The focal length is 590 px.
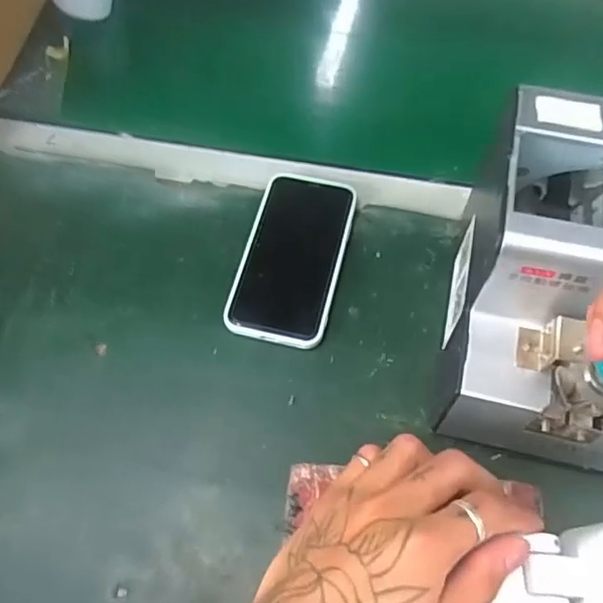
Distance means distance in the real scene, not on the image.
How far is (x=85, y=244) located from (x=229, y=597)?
28.5cm

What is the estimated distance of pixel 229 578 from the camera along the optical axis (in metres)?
0.360

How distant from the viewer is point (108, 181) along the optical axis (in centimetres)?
49.9

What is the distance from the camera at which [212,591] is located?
35.7 centimetres

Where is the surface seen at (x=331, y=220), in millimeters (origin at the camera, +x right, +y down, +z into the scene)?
(23, -64, 469)

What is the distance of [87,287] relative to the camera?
458mm

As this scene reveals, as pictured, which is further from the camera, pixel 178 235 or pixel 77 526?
pixel 178 235

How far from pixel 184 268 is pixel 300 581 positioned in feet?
0.833

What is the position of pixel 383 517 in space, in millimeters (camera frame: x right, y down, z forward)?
(38, 102, 279)

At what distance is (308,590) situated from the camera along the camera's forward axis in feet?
0.889

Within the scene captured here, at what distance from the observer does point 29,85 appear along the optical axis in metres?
0.573

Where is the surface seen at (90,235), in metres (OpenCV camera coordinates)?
(-0.170, -0.053, 0.479)

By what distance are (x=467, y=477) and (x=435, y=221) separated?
0.772 ft

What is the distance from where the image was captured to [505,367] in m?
0.340

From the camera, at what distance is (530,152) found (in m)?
0.357

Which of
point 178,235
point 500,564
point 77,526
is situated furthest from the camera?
point 178,235

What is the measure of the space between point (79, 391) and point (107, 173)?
192mm

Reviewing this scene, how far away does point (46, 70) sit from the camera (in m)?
0.587

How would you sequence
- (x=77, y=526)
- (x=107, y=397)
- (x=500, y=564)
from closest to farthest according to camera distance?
(x=500, y=564)
(x=77, y=526)
(x=107, y=397)

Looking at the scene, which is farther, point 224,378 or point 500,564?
point 224,378

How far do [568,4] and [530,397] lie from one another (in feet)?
2.237

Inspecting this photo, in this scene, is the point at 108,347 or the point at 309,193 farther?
the point at 309,193

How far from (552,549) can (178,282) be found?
0.991ft
